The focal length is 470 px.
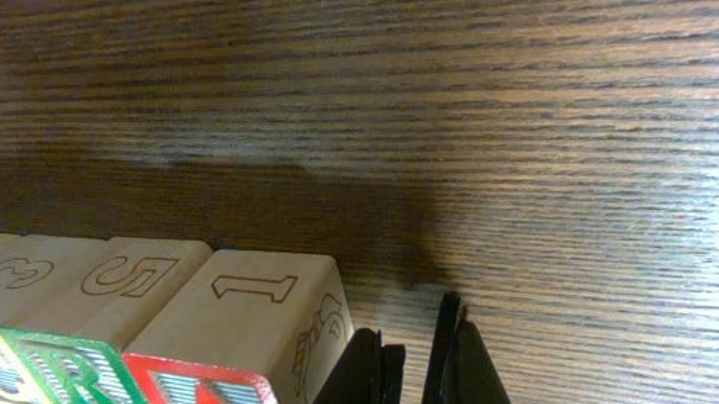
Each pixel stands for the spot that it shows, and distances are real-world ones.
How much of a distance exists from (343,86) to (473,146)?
0.024m

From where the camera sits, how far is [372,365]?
75 mm

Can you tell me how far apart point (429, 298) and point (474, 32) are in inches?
2.13

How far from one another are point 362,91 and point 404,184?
0.019 meters

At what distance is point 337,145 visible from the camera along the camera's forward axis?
8.6 centimetres

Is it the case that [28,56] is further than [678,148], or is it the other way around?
[28,56]

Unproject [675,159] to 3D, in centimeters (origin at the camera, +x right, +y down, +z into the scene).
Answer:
(4.7, -0.6, 6.8)

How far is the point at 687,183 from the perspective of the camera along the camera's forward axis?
0.069 m

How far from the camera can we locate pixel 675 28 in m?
0.059

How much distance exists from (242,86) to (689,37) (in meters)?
0.070

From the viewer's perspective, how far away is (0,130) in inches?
4.47

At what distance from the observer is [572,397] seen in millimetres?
100

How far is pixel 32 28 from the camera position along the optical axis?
9.4 cm

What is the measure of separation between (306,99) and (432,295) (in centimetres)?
4.7

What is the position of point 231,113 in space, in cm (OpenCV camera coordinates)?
(-2.4, -1.7, 9.0)

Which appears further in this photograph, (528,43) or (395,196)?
(395,196)

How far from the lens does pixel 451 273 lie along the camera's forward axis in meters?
0.093

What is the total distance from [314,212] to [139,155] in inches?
1.60

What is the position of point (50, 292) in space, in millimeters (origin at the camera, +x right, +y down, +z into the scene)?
(-65, 19, 104)

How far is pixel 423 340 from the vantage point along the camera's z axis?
0.105 metres

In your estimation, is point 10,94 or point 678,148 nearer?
point 678,148
